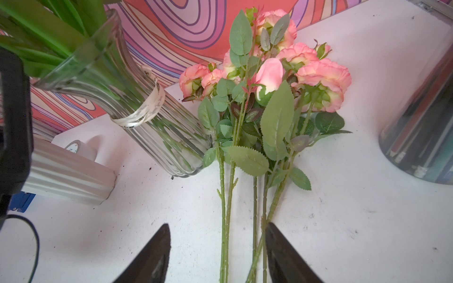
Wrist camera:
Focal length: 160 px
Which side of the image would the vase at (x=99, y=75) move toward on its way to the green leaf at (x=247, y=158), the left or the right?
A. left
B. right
B. right
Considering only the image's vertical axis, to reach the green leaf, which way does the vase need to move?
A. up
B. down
B. down
